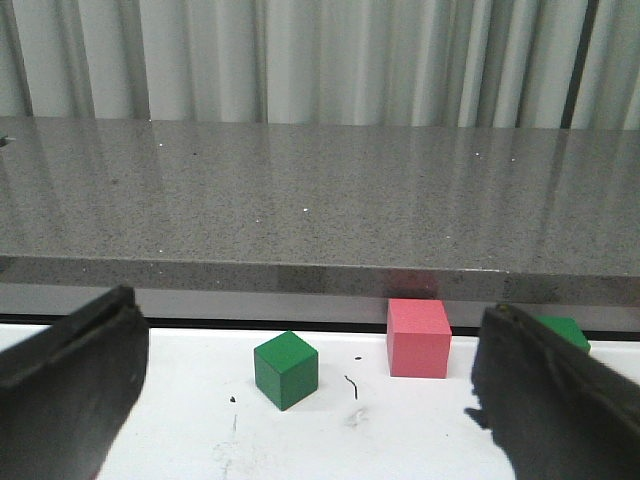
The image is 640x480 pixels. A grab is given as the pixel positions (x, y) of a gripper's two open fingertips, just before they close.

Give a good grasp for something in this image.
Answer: [[244, 368], [328, 371]]

